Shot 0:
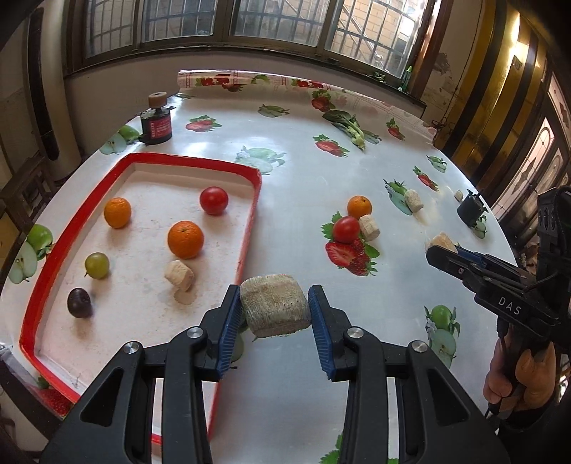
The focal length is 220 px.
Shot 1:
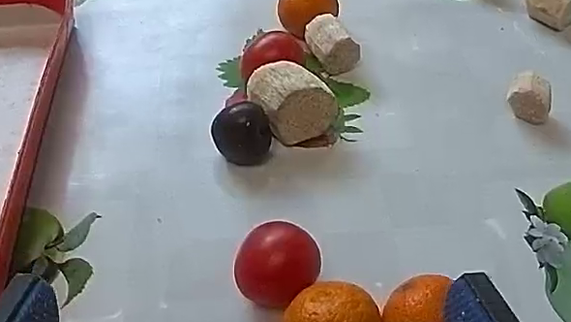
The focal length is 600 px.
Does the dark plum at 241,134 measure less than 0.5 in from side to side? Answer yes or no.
no
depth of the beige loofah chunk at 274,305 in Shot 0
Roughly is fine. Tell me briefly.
Somewhere near 4 in.
